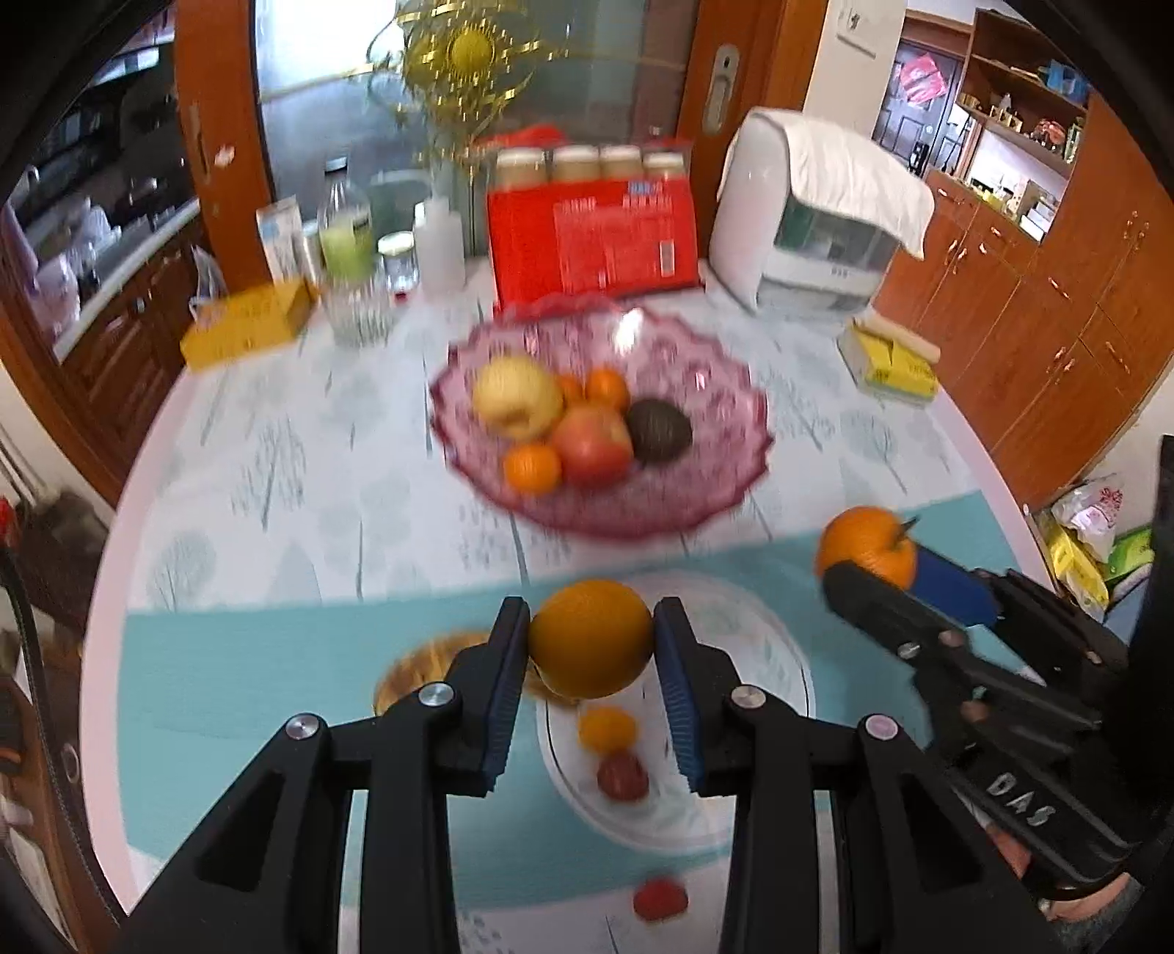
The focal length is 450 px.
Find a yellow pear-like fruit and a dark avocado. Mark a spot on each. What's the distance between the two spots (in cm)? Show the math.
Yellow pear-like fruit: at (515, 392), depth ≈ 32.4 cm
Dark avocado: at (658, 425), depth ≈ 35.5 cm
Offset in the image plane ≈ 11.2 cm
Depth offset = 35.5 − 32.4 = 3.1 cm
Distance = √(offset in the image plane² + depth offset²) = √(11.2² + 3.1²) = 11.6 cm
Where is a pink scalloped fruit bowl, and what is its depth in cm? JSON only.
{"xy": [662, 359], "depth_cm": 43.1}
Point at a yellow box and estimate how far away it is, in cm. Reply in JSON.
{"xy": [266, 316], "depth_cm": 42.9}
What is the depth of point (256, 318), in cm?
42.7
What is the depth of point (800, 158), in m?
0.357
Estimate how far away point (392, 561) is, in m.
0.326
